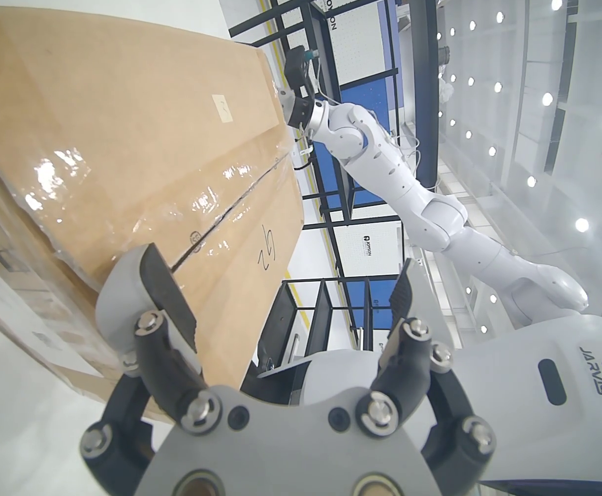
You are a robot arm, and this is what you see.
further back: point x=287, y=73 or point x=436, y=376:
Point x=287, y=73.
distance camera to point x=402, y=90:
251 centimetres.
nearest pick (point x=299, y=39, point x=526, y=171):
Point x=299, y=39.
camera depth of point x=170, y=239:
13 centimetres.
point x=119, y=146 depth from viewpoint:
10 centimetres.
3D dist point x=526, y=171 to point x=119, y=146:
543 centimetres.
